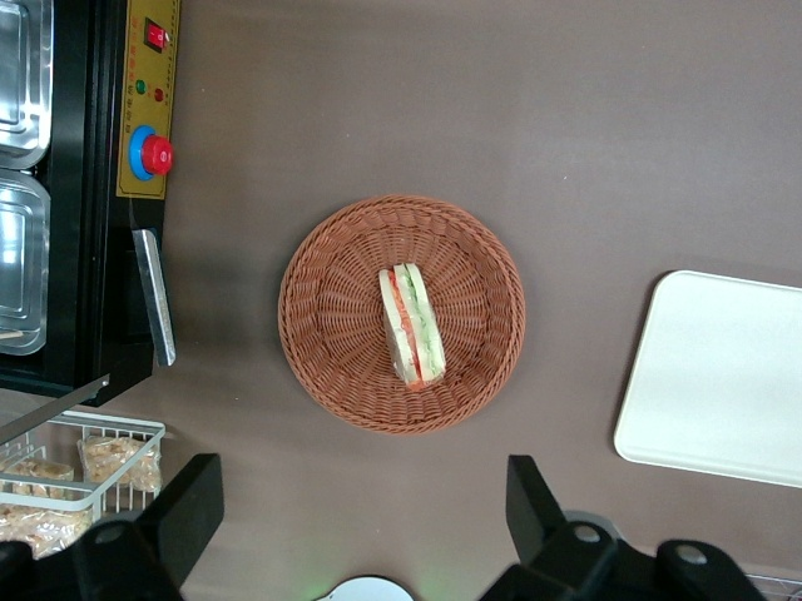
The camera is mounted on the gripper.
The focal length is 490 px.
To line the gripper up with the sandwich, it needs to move 2.1cm to the right.
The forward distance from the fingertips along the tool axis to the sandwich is 38.1cm.
